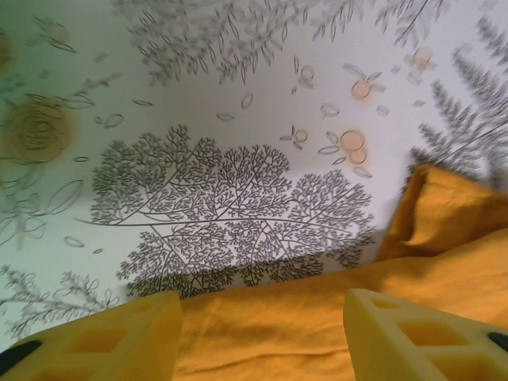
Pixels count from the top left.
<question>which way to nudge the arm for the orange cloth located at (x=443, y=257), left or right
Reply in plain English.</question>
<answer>Should be right.</answer>
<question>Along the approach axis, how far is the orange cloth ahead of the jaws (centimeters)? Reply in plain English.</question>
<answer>3.9 cm in the pointing direction.</answer>
